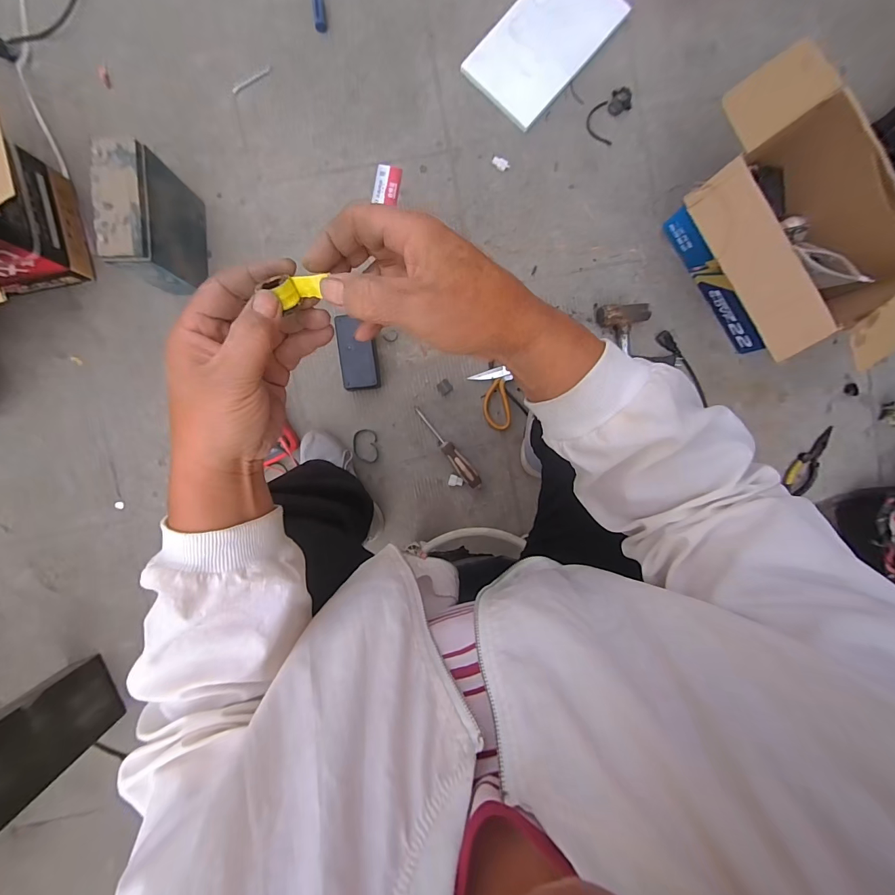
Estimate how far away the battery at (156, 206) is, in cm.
66.1
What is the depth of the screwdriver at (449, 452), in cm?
77.6
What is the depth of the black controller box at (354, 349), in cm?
74.6
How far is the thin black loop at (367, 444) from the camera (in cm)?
77.7
